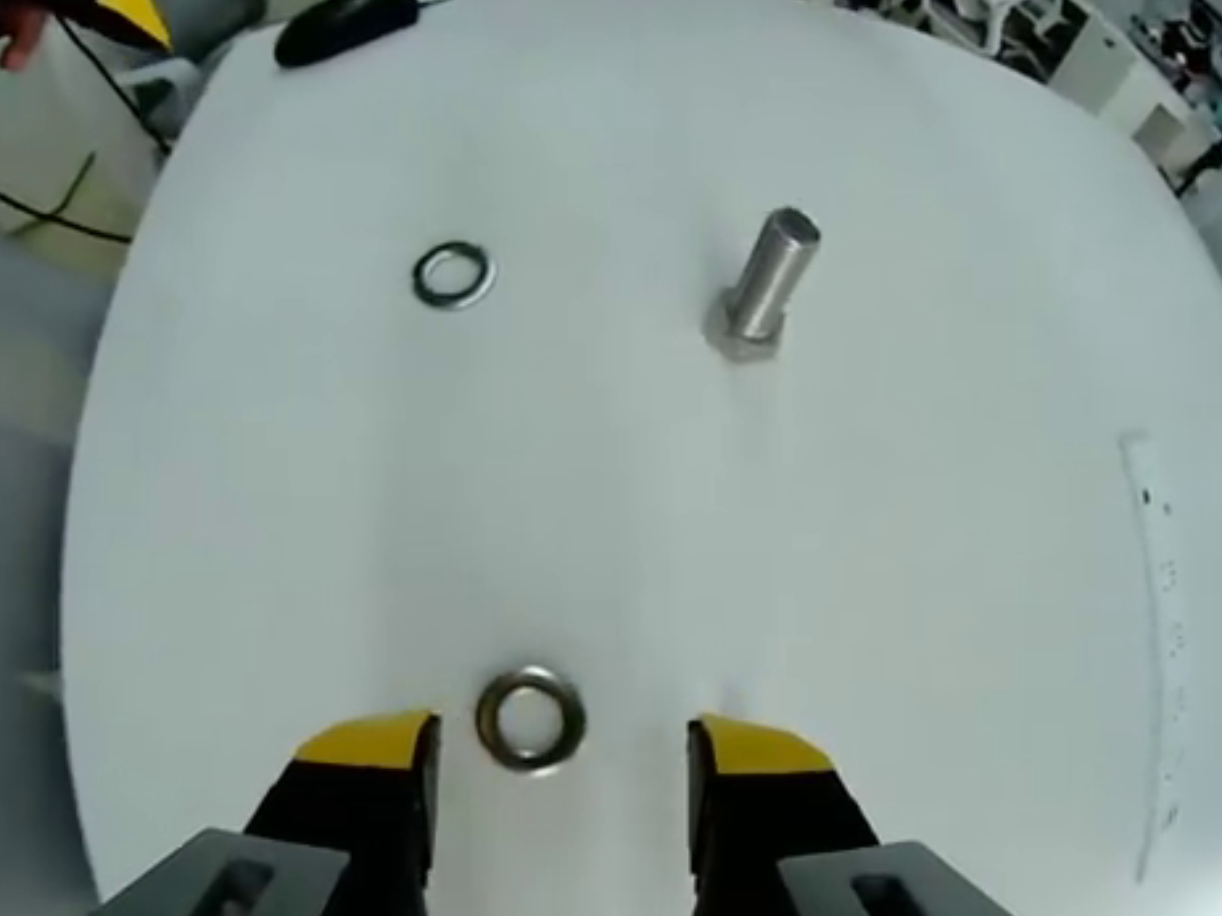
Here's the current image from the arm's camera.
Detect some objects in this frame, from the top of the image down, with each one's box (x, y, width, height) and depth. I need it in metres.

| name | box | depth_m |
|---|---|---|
| metal hex bolt | [705, 209, 116, 153] | 0.188 |
| metal ring | [475, 665, 111, 108] | 0.170 |

